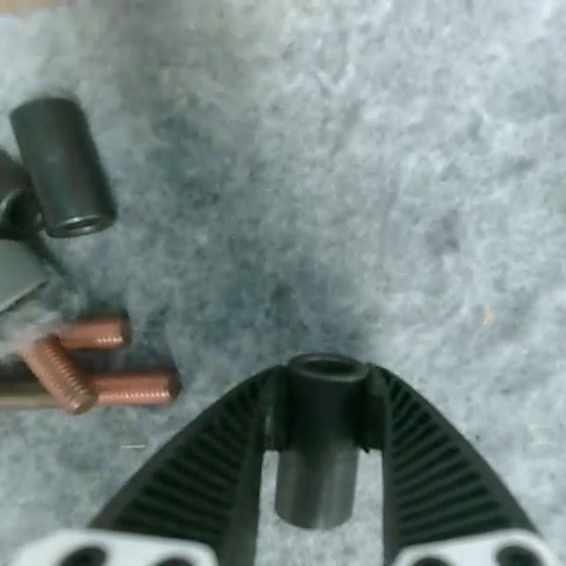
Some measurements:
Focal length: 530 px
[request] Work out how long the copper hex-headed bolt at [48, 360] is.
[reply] 2.3 cm.
